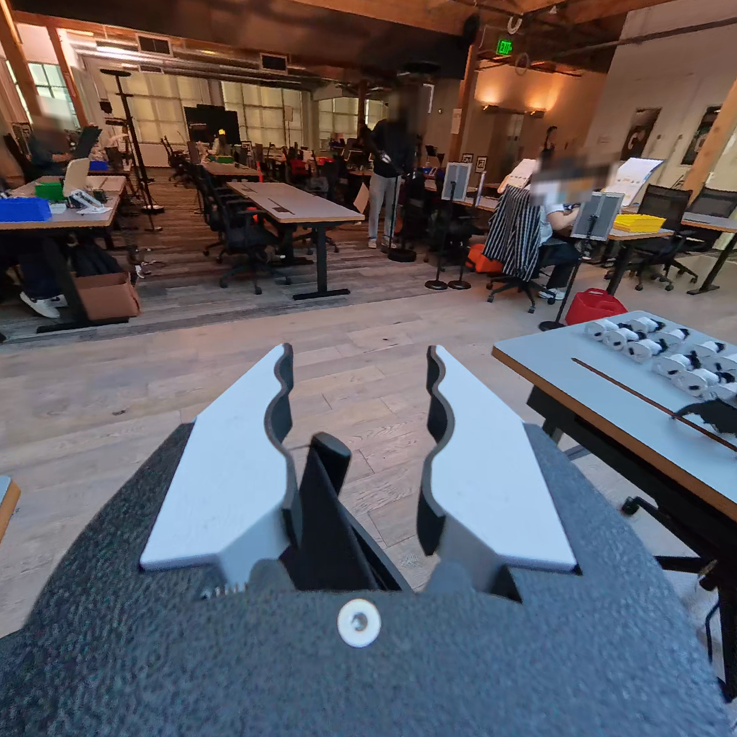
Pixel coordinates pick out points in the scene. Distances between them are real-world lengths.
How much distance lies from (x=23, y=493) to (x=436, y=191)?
4589 millimetres

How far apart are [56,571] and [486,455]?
8.8 cm

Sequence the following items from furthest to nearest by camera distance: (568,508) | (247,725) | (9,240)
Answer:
(9,240) > (568,508) > (247,725)

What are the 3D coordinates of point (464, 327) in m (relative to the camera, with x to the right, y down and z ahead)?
(0.813, -0.343, 2.980)

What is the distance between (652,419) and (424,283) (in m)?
3.277

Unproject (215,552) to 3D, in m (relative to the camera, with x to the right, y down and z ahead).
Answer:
(-0.027, 0.033, 0.061)

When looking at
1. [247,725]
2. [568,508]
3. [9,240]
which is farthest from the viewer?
[9,240]

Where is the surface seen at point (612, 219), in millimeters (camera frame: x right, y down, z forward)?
(1756, -1063, 2580)

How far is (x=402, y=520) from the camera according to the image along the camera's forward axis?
1385 mm

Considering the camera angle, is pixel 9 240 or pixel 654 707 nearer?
pixel 654 707

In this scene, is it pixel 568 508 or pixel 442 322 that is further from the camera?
pixel 442 322

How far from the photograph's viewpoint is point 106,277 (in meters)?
2.811

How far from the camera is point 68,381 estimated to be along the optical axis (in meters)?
2.005

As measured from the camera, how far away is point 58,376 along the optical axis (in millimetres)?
2046

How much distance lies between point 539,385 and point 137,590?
101.0cm

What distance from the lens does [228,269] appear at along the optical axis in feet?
12.930

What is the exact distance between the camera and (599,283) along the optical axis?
4.274 metres

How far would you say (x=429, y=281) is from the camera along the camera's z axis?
12.578 feet

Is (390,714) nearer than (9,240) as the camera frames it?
Yes

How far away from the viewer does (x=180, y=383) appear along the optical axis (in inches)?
81.14

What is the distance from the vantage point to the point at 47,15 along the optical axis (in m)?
4.615

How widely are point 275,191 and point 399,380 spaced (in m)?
3.111

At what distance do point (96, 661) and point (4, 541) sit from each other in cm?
180.9
